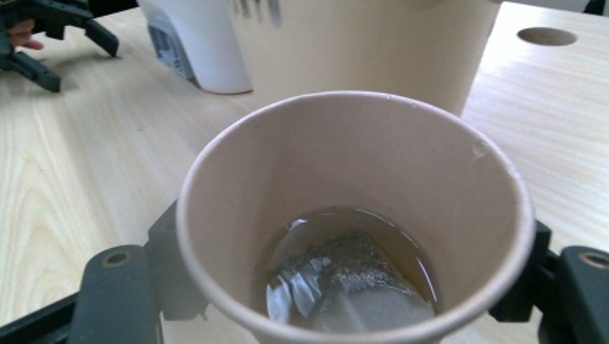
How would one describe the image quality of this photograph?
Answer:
The image is somewhat grainy and soft, with bright light washing out part of the background.
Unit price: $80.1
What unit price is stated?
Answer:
$80.1
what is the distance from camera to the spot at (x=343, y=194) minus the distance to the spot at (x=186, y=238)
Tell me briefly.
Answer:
6.9 centimetres farther.
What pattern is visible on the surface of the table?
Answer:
A light wood grain
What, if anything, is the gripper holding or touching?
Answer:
The gripper appears to be holding a paper cup between its jaws.
